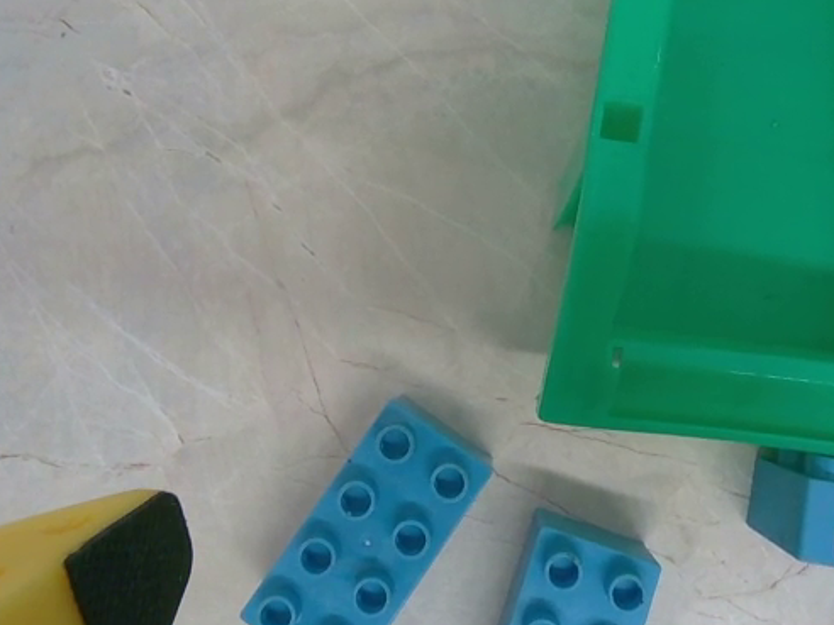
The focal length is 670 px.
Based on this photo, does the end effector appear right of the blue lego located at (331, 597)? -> Yes.
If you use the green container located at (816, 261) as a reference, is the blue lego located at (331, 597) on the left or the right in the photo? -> Left.
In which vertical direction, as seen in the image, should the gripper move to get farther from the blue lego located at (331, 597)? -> Up.
